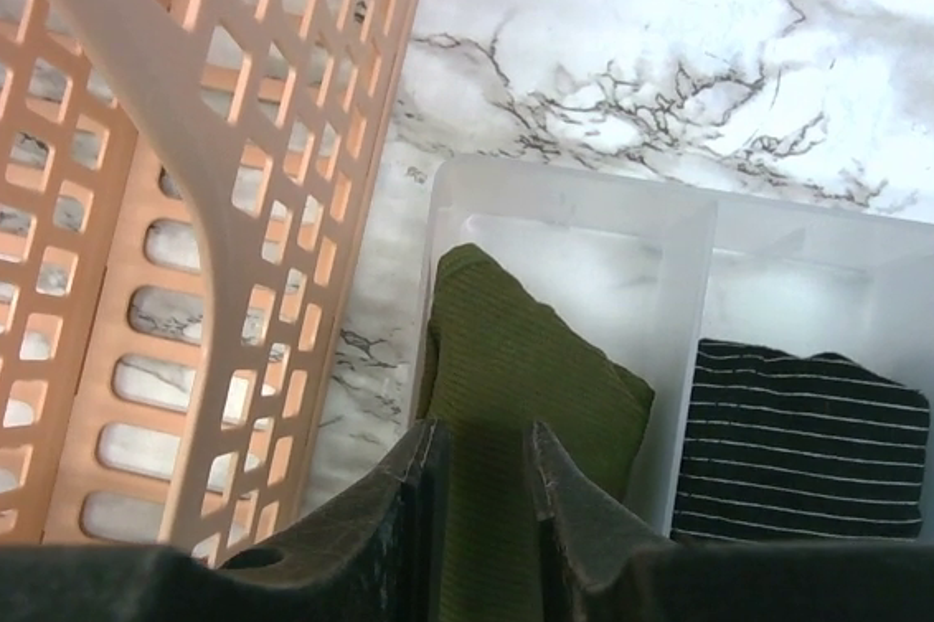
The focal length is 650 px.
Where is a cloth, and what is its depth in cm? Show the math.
Location: (801, 446)
Endpoints: (686, 437), (922, 459)
Apparent size = sqrt((922 - 686)**2 + (459 - 437)**2) = 237 px
True size ~ 6.2 cm
Depth = focal length * true size / apparent size = 650 * 6.2 / 237 = 17.0 cm
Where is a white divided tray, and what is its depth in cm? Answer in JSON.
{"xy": [650, 268], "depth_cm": 22.1}
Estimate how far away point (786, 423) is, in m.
0.168
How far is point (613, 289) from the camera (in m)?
0.221
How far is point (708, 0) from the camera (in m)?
0.225
